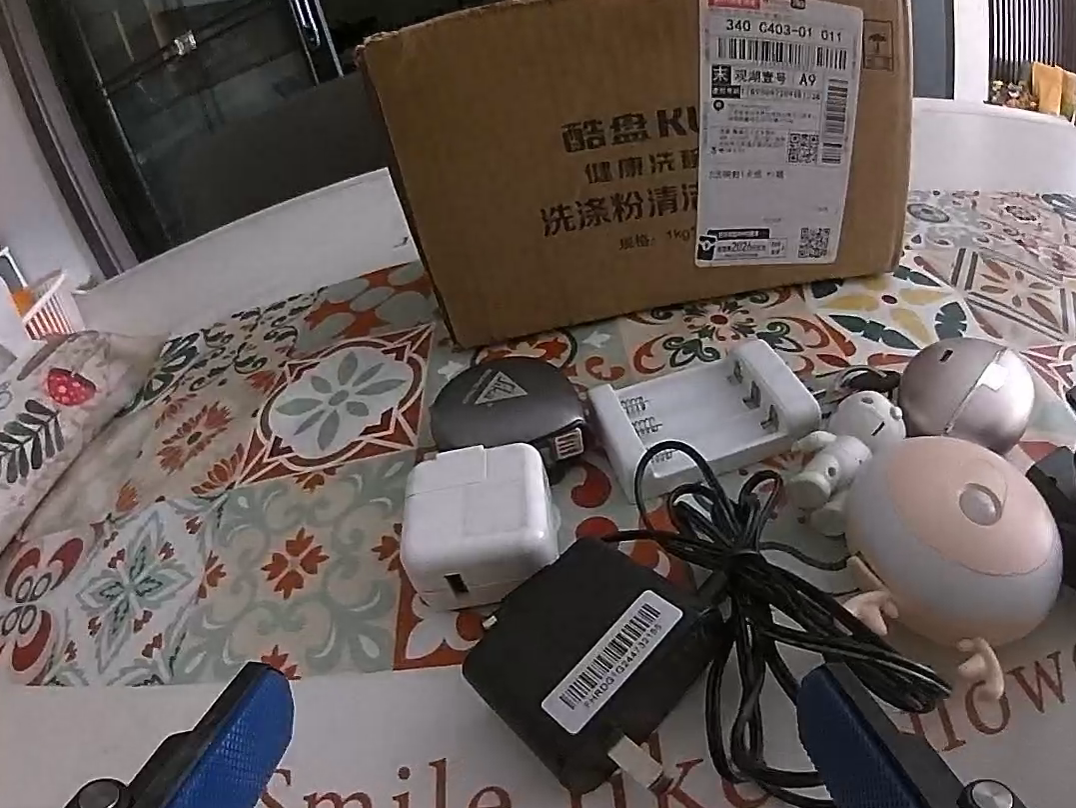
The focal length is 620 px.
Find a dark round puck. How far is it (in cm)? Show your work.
Pixel: (507, 405)
Endpoints: (437, 391), (592, 432)
Size in pixels = √((592 - 437)² + (432 - 391)²) = 160 px
Physical size ≈ 6.1 cm
Depth = focal length · physical size / size in pixels = 620 · 6.1 / 160 = 23.6 cm
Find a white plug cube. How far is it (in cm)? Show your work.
Pixel: (477, 520)
Endpoints: (400, 540), (554, 513)
Size in pixels = √((554 - 400)² + (540 - 513)²) = 156 px
Physical size ≈ 4.6 cm
Depth = focal length · physical size / size in pixels = 620 · 4.6 / 156 = 18.3 cm
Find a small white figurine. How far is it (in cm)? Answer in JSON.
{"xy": [846, 455], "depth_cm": 17.6}
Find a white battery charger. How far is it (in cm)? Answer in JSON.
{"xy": [701, 415], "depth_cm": 21.9}
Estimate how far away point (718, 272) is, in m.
0.269
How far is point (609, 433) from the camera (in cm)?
21.0
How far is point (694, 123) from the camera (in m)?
0.215
